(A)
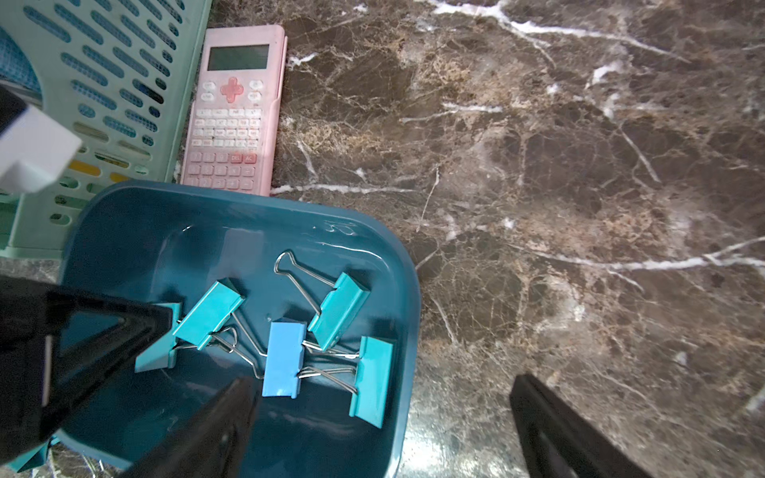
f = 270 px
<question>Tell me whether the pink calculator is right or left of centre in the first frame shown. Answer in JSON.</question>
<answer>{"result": "left"}</answer>
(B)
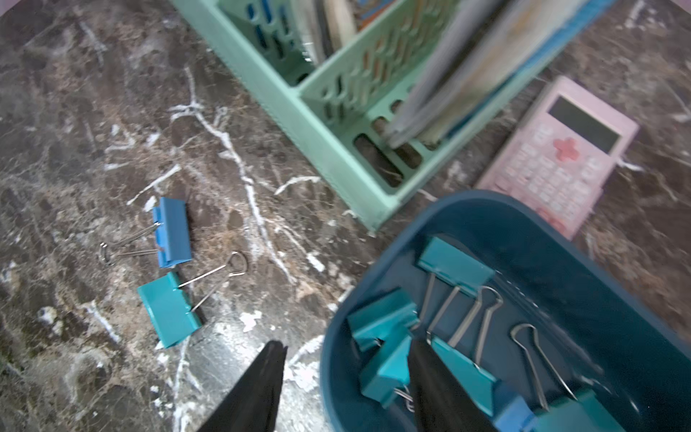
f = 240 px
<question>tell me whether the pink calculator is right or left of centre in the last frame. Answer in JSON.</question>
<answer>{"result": "right"}</answer>
